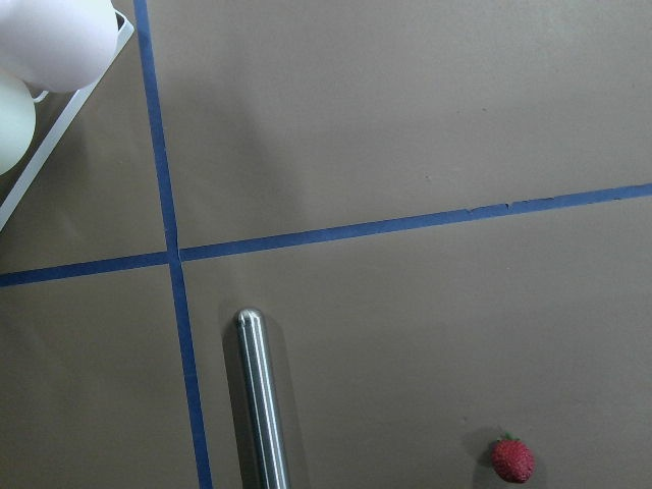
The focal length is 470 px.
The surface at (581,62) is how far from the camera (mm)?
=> 380 mm
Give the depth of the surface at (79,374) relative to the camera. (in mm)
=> 362 mm
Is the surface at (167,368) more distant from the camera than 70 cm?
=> no
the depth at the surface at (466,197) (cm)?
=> 37.4 cm
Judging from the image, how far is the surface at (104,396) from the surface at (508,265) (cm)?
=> 32.9 cm
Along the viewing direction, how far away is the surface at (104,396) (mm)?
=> 362 mm
